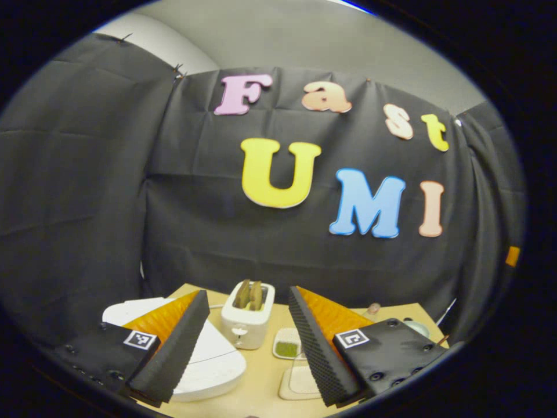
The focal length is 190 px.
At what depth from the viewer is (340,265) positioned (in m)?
0.79

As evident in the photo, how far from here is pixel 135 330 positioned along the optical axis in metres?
0.06

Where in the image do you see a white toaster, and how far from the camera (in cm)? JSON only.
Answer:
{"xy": [247, 322], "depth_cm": 38.8}

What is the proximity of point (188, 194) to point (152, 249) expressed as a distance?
0.42m

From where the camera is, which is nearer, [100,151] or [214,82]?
[100,151]

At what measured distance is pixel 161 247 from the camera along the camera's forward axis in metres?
0.81

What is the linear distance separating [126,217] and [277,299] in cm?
88.6

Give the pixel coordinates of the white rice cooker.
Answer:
[216, 363]

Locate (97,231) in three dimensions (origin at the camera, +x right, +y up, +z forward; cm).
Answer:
(-79.1, -11.3, 51.8)

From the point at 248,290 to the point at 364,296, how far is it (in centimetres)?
64.0

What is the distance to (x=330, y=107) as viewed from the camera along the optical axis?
77.2 centimetres

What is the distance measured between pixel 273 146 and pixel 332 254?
1.988ft

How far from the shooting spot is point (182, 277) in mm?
818

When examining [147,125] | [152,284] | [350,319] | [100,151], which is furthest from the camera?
[152,284]

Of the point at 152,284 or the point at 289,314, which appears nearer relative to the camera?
the point at 289,314

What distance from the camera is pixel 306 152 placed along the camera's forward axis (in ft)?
2.56

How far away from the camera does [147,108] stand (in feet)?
2.21

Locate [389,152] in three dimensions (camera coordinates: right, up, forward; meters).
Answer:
(0.561, 0.311, 0.758)

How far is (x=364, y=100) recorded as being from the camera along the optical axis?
0.74 m
